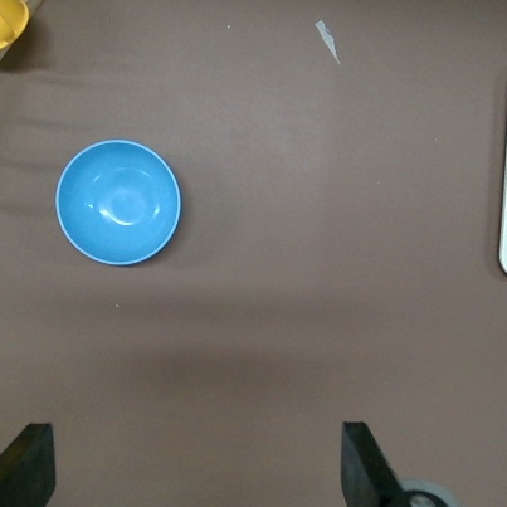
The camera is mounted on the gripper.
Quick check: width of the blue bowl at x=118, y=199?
Around 0.137 m, I'd say.
